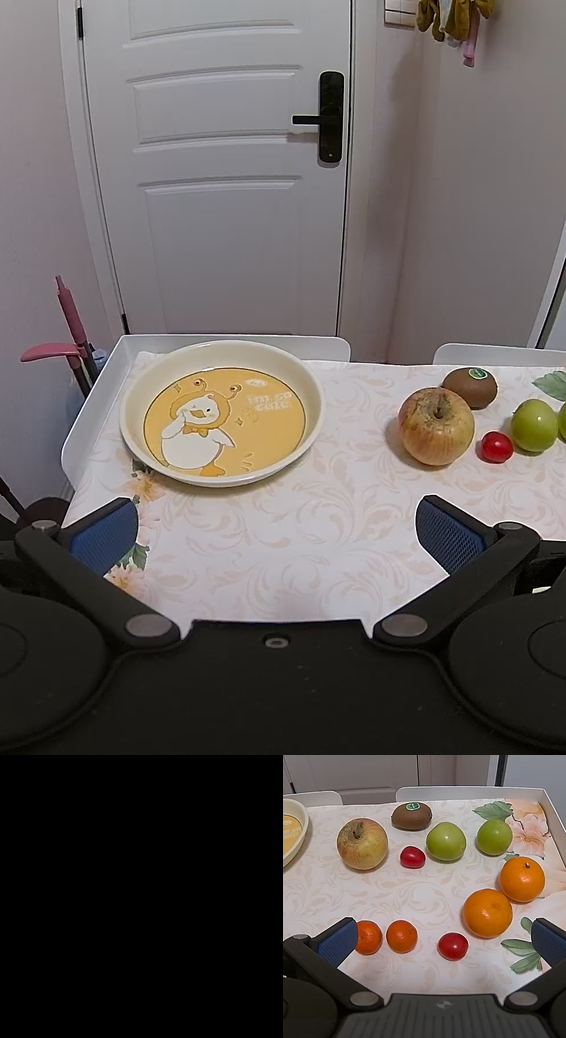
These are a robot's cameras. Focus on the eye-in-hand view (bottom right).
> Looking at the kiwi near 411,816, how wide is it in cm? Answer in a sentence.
I'd put it at 4.6 centimeters.
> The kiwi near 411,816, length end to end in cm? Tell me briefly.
6.6 centimeters end to end.
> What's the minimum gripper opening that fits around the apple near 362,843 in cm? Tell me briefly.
About 7.1 centimeters across.
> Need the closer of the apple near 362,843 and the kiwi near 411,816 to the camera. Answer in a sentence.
The apple is the nearer one.
